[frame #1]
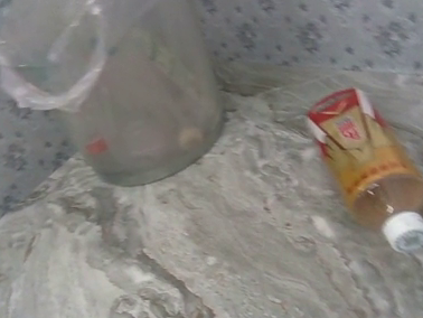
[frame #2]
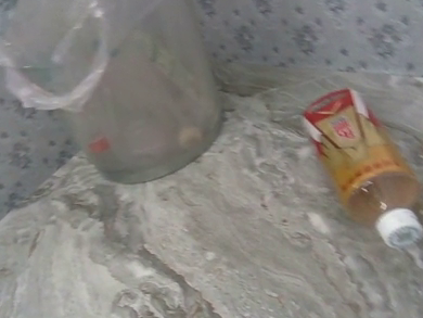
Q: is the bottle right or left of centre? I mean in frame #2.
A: right
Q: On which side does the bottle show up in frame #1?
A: right
